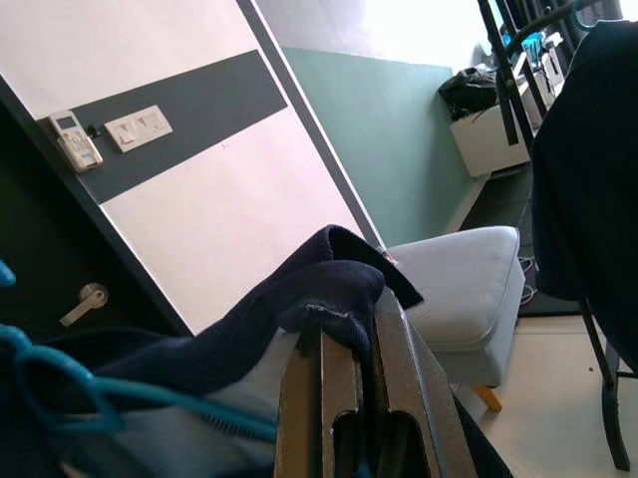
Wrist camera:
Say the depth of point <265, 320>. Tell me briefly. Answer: Point <265, 320> lies at roughly 105 mm from the camera.
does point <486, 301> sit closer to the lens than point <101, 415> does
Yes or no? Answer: No
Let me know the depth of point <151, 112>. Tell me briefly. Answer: The estimated depth of point <151, 112> from the camera is 1061 mm.
